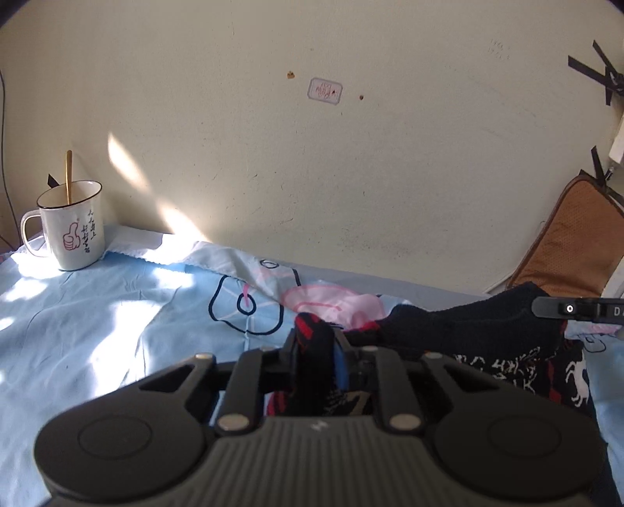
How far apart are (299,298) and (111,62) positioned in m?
0.363

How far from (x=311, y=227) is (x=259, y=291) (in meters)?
0.110

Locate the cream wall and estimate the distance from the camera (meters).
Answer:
(312,156), 0.300 meters

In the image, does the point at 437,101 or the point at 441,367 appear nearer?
the point at 441,367

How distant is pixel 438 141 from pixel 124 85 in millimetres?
371

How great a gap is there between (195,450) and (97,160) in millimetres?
386

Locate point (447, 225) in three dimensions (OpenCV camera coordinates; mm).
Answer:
(167, -56, 351)

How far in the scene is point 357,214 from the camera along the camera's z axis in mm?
340

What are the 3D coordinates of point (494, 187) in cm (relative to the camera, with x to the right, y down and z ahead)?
(22.8, -10.5, 31.9)

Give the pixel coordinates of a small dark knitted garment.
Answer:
(460, 332)

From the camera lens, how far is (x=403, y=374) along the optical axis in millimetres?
79

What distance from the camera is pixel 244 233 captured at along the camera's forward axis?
1.145 ft

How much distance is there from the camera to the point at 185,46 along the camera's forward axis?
0.707 feet

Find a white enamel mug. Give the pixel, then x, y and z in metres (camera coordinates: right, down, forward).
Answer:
(72, 226), at (-0.264, -0.045, 0.226)

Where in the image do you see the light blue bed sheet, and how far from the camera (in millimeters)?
[98, 320], 202 millimeters

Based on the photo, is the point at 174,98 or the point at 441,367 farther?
the point at 174,98

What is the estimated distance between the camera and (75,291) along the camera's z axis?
22.0 centimetres

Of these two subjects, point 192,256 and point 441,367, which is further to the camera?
point 192,256

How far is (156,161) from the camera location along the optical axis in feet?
0.945

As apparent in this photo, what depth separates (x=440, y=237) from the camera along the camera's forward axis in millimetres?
361

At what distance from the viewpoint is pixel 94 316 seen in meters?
0.203
